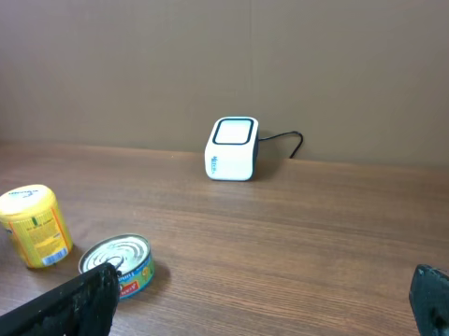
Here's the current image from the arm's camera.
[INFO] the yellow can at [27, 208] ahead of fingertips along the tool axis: 0.213 m
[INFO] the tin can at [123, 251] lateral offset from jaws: 0.161 m to the left
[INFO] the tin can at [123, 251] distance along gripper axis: 0.197 m
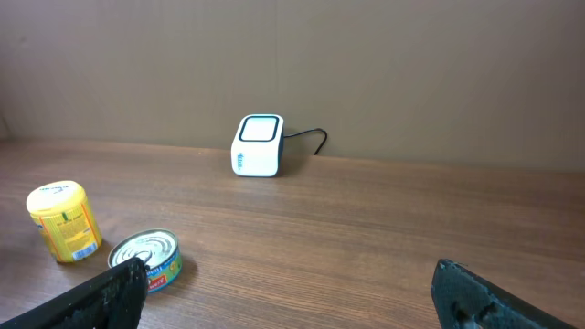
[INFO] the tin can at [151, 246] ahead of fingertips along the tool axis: 0.197 m
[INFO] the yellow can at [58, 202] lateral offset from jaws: 0.267 m to the left
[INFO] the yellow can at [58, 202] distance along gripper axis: 0.214 m
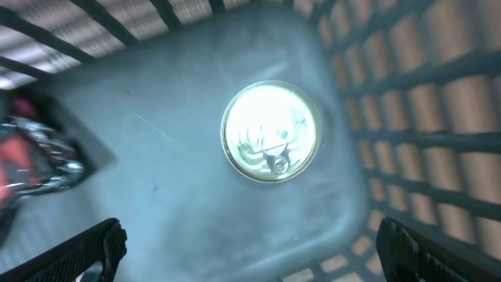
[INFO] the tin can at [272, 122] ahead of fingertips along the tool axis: 0.106 m
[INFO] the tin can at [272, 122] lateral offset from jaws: 0.016 m to the right
